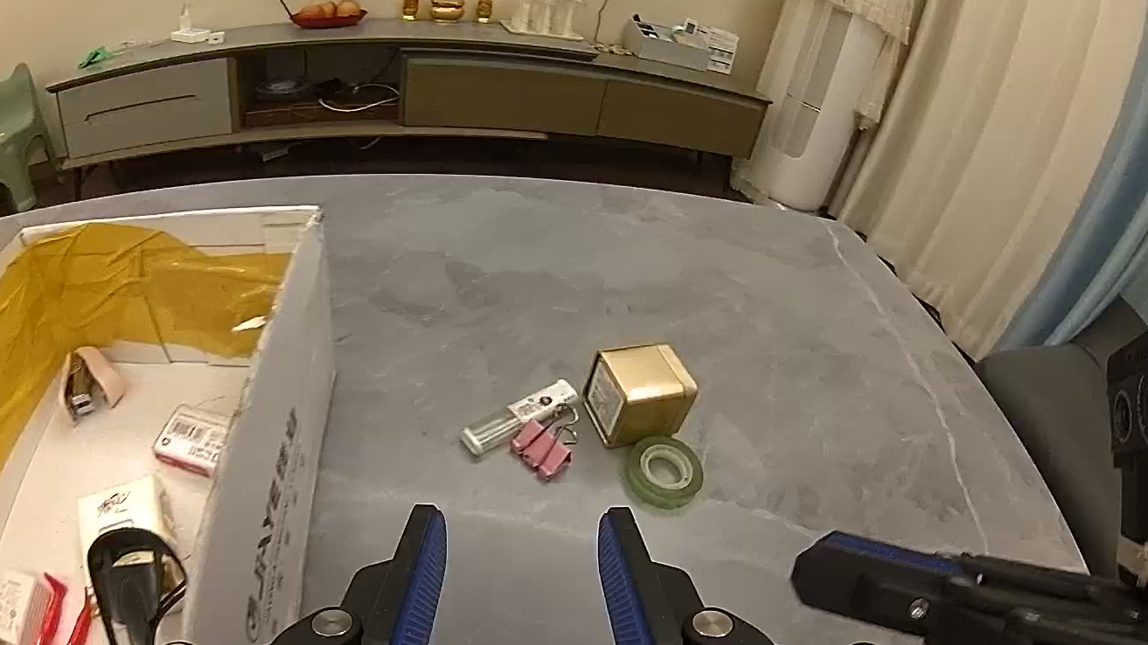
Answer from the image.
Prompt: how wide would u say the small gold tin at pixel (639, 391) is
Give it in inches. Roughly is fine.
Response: 3 inches

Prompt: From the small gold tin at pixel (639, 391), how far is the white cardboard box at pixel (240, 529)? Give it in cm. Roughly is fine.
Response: 22 centimeters

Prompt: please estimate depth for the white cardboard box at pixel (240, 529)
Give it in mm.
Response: 156 millimeters

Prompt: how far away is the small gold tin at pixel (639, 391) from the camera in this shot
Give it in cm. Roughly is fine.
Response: 31 centimeters

